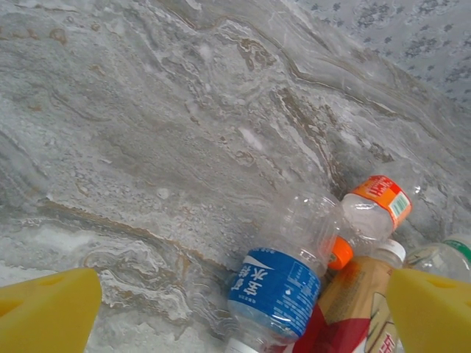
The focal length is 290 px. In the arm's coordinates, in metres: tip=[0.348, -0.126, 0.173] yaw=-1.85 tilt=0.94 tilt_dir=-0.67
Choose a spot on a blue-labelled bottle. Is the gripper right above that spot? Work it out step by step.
Blue-labelled bottle: pixel (274, 293)
Spot straight below the gripper: (149, 291)
Error right in the image: about 0.075 m
Error up in the image: about -0.001 m
Image right, in the arm's axes = (cos(yaw), sin(yaw)) = (cos(-1.85), sin(-1.85)) = (-0.276, -0.961)
Image up, in the arm's axes = (-sin(yaw), cos(yaw)) = (0.961, -0.276)
Move = error right * image right + error up * image up = 0.075 * (-0.276, -0.961) + (-0.001) * (0.961, -0.276) = (-0.022, -0.072) m
New position = tip + move = (0.348, -0.126) + (-0.022, -0.072) = (0.326, -0.198) m
Length of the move = sqrt((-0.022)^2 + (-0.072)^2) = 0.075 m
Lined up (within 0.02 m)? 0.075 >= 0.02, so no
